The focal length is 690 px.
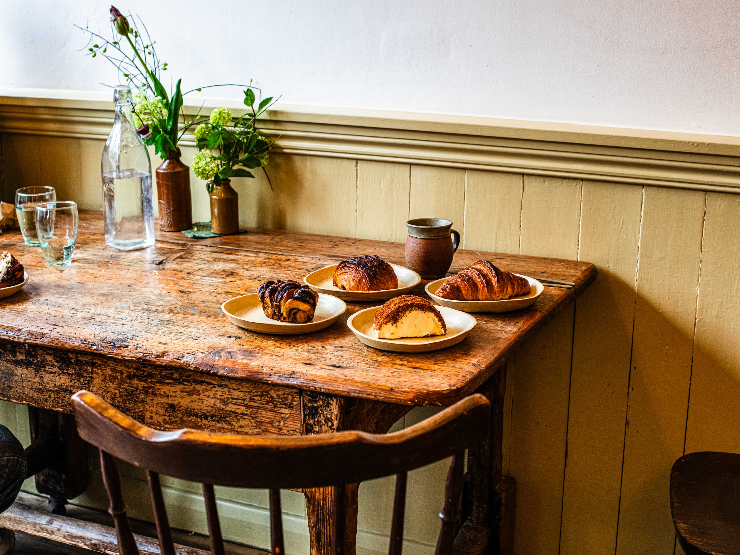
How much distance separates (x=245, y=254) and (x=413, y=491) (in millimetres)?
737

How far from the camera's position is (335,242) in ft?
5.24

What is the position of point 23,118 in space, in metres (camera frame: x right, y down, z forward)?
(-0.97, -0.44, 1.92)

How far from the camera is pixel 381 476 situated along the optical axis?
62cm

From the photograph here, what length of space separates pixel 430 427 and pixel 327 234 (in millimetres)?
1101

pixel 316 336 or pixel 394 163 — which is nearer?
pixel 316 336

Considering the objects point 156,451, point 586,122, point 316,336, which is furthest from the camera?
point 586,122

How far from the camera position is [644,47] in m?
1.34

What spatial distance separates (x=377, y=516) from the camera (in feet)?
5.85

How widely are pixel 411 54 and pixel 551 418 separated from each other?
876 millimetres

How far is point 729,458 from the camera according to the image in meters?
1.23

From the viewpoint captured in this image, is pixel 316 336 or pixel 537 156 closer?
pixel 316 336

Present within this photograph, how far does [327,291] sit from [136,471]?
1148mm

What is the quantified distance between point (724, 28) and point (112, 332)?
1207 millimetres

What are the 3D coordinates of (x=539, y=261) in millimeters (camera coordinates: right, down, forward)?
(356, -34, 1440)

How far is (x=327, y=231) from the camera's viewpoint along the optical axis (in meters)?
1.68

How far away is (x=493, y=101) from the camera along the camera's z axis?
4.84 feet

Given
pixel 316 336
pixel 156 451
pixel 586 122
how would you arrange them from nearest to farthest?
pixel 156 451, pixel 316 336, pixel 586 122

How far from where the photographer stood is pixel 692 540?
40.3 inches

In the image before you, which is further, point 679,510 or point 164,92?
point 164,92

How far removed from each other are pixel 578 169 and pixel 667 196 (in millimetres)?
179

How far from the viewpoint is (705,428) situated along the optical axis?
1.43 meters

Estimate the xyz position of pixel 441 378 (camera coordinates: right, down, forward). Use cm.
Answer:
(9, 13, 88)
